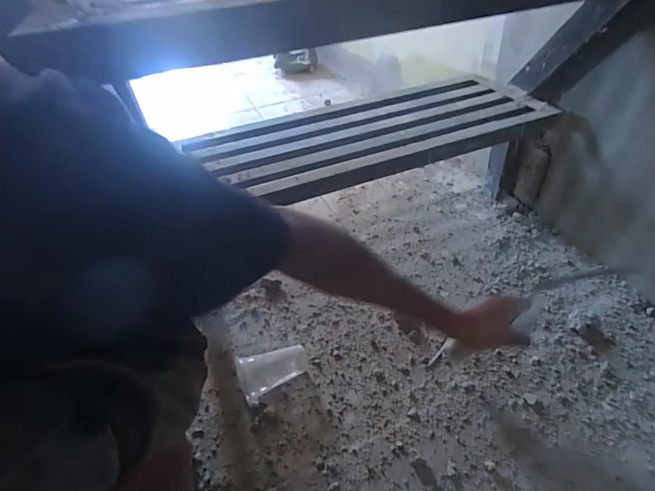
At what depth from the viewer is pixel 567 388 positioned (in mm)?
531

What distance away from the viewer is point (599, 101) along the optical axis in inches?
23.39

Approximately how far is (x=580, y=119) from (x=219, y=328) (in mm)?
732

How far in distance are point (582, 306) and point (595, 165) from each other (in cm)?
25.5

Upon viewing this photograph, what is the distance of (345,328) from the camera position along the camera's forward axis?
663 mm

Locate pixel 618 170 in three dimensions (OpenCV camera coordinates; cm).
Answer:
(49.7, -12.8, 60.6)

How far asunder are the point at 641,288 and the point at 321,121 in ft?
2.100

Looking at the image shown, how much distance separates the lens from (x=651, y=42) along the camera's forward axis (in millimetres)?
488

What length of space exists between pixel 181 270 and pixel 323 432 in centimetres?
33.6

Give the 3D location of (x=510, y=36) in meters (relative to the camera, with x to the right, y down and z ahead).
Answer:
(0.373, -0.427, 0.748)

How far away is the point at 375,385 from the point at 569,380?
0.291 meters

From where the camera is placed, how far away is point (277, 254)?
0.368 m

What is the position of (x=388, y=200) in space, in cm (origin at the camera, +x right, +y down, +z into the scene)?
(15.1, -11.0, 92.2)

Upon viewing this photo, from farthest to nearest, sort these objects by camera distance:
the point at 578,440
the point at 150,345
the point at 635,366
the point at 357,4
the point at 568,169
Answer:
the point at 568,169
the point at 635,366
the point at 578,440
the point at 150,345
the point at 357,4

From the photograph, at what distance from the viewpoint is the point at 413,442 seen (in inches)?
20.06

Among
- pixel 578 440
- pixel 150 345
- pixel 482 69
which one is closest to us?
pixel 150 345

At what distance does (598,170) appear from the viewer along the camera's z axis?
64.3cm

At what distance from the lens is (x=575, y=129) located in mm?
653

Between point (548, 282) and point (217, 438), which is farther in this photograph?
point (548, 282)

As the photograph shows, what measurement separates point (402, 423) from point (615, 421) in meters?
0.293

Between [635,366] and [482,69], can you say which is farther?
[482,69]

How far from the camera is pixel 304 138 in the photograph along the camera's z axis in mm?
666

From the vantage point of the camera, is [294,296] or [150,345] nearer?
[150,345]
